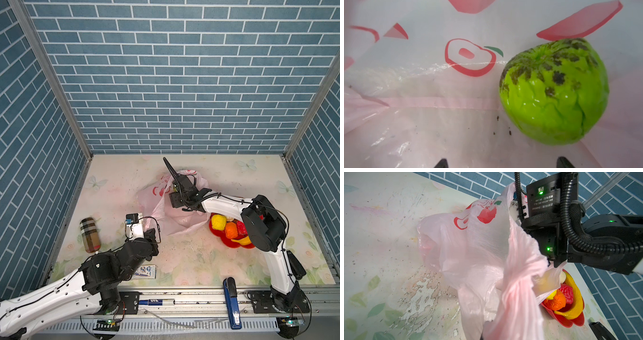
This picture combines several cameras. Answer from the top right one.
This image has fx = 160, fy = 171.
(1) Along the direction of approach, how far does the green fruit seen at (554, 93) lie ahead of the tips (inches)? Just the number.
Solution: 0.8
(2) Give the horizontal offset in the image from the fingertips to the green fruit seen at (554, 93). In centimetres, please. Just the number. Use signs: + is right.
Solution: 3.5
